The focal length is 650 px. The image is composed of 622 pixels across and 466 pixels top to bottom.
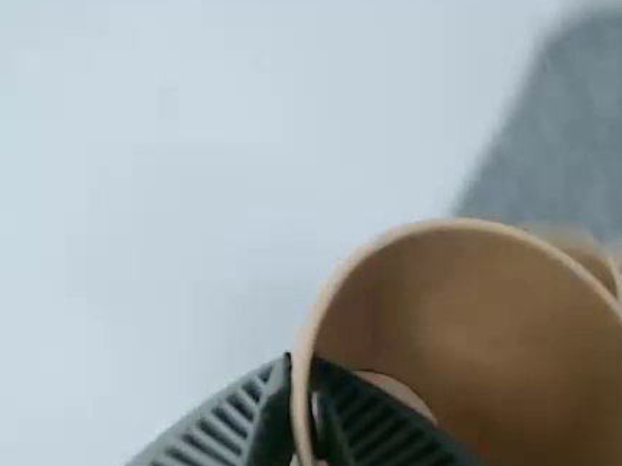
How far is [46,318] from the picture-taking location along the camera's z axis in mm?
390

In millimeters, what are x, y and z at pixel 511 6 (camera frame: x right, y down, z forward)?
(191, -215, 616)

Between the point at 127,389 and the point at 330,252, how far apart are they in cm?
17.9

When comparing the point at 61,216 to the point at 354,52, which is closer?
the point at 61,216

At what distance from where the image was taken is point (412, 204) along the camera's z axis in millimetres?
559

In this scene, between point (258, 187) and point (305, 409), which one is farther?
point (258, 187)

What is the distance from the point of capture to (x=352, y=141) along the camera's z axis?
0.511m

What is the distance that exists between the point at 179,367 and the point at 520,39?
1.464 feet

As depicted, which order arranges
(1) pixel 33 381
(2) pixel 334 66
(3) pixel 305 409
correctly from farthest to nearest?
(2) pixel 334 66 > (1) pixel 33 381 > (3) pixel 305 409

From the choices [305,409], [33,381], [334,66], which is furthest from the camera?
[334,66]

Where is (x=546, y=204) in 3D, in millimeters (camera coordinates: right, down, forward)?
(192, -23, 521)

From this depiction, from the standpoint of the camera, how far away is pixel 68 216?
1.287ft

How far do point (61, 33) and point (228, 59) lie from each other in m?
0.104

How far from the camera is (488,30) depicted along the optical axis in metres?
0.599

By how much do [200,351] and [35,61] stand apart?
204 mm

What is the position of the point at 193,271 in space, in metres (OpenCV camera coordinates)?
(-0.078, 0.026, 0.440)

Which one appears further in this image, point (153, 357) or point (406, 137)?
point (406, 137)

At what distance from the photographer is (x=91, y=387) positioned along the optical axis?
406 millimetres

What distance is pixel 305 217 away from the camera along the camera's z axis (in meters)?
0.491

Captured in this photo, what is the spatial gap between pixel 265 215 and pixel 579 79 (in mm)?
333

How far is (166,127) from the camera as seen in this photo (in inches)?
16.55

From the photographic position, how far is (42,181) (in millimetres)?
382

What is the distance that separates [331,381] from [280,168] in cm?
36.4
